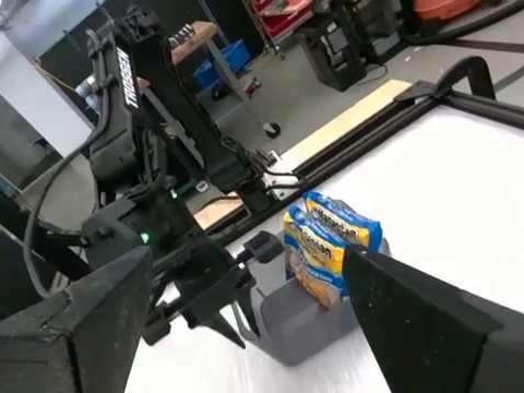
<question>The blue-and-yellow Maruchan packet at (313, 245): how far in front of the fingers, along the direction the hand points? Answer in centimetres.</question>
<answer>27.0 cm</answer>
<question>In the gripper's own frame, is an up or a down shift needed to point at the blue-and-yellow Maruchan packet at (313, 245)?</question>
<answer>down</answer>
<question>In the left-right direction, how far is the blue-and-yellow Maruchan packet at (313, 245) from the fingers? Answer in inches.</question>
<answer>4.2 in right</answer>
